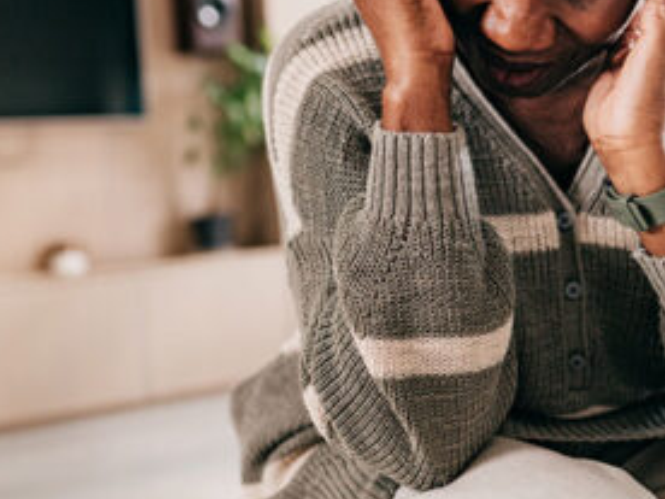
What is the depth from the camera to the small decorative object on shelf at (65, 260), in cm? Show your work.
Edges: (39, 261), (92, 261)
True span parallel to the image plane: about 16.5 cm
Span in pixels = 92 - 39 = 53 px
Focal length: about 1060 px
Distance from the camera = focal length * true span / span in pixels = 1060 * 16.5 / 53 = 330.0 cm
